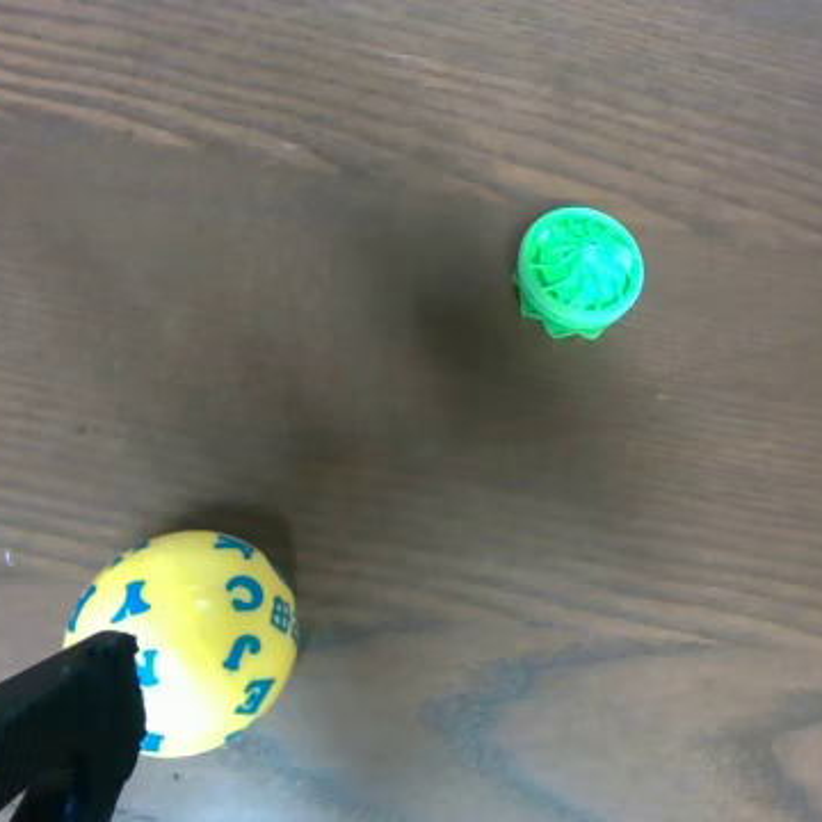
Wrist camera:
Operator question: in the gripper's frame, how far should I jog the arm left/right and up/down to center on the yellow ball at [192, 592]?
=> Move the gripper 8.0 cm left and 6.3 cm down.
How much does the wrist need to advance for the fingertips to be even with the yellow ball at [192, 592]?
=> 9.1 cm.
